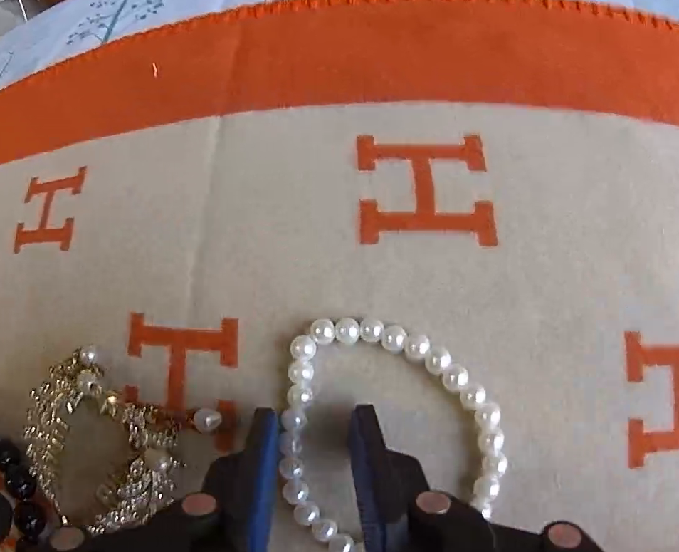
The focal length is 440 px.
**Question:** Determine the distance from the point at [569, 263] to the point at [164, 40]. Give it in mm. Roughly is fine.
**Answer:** Approx. 222 mm.

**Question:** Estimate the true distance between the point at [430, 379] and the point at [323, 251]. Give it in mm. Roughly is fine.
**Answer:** Approx. 54 mm.

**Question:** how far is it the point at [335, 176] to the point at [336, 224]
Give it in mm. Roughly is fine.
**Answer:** Approx. 19 mm.

